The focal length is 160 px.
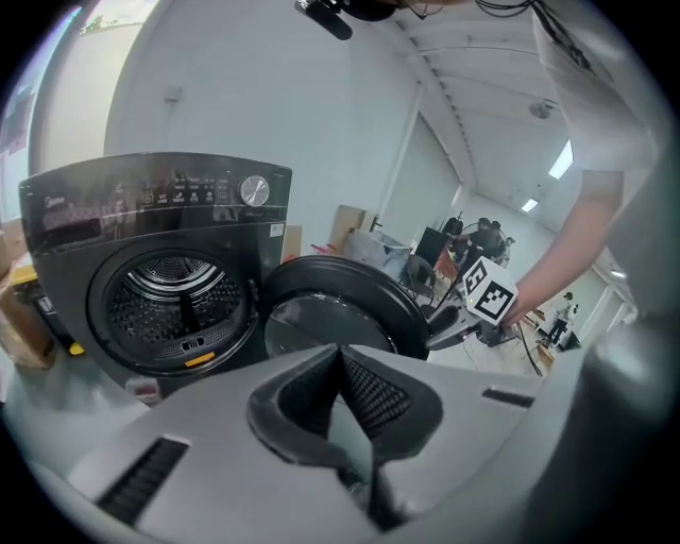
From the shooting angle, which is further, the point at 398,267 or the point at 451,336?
the point at 398,267

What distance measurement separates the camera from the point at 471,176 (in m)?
3.442

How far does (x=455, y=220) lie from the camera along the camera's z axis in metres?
3.436

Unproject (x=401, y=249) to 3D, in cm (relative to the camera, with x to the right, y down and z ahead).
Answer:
(61.0, -17.7, 149.0)

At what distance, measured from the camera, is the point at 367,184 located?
4.975ft

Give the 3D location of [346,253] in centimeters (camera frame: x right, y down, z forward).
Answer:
(9.8, -15.5, 176.2)

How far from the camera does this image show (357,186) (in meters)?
1.461

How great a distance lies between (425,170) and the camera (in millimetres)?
2283

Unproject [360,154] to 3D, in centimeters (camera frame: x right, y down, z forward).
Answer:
(20.7, -102.8, 128.2)

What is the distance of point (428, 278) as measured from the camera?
200.3 cm

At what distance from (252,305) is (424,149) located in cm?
295.3

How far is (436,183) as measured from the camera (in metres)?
2.742

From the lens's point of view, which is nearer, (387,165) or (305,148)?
(305,148)

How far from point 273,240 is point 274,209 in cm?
8.4

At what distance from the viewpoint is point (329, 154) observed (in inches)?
43.99

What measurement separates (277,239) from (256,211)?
10.5 centimetres

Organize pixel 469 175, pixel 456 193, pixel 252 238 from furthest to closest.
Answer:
pixel 456 193, pixel 469 175, pixel 252 238

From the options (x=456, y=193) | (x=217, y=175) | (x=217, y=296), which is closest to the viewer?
(x=217, y=175)

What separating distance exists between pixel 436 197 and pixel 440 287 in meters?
1.999

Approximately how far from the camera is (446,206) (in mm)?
3751

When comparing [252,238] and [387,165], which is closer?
[252,238]

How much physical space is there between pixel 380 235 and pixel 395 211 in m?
0.692

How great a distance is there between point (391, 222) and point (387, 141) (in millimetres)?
1187
